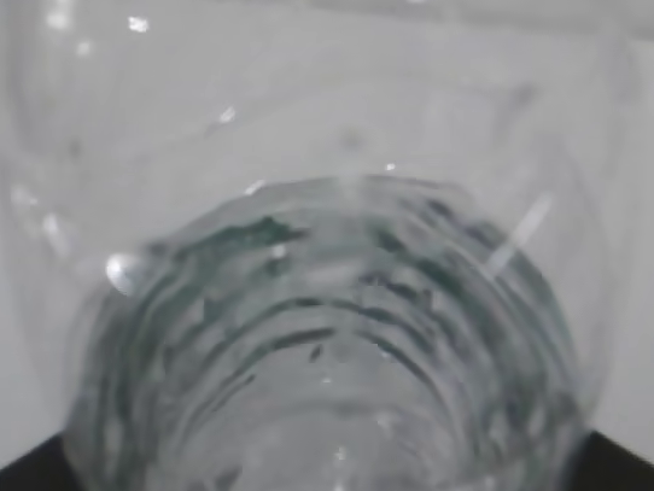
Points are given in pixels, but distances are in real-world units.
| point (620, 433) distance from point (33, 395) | 0.19 metres |
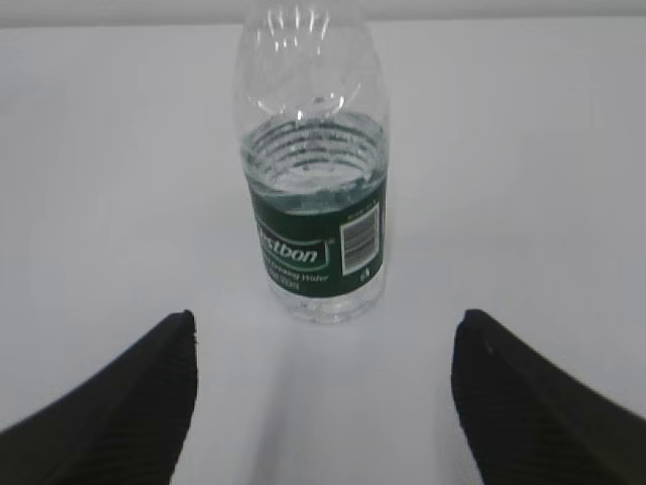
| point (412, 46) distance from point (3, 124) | 0.36 metres |
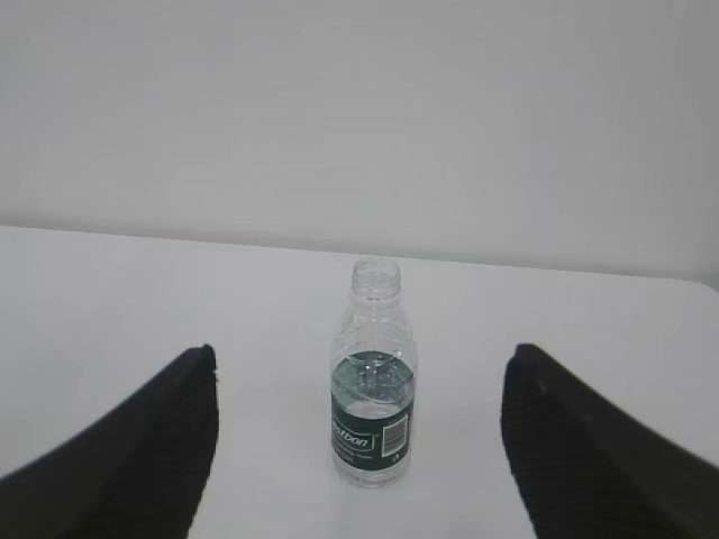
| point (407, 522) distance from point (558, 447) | 0.32 metres |
